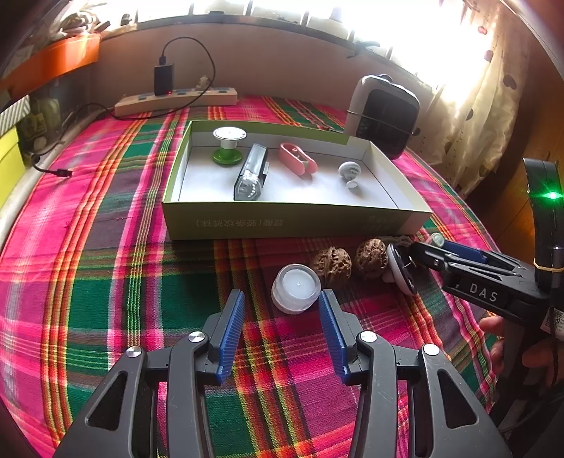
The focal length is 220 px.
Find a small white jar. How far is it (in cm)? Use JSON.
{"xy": [297, 288], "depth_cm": 12.1}
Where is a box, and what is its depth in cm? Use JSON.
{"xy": [296, 218], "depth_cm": 15.0}
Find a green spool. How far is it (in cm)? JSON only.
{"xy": [228, 146], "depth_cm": 20.0}
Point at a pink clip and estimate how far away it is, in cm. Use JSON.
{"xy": [297, 159], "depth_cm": 21.5}
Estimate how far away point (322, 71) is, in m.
0.44
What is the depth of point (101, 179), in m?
0.17
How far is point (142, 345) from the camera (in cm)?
9.4
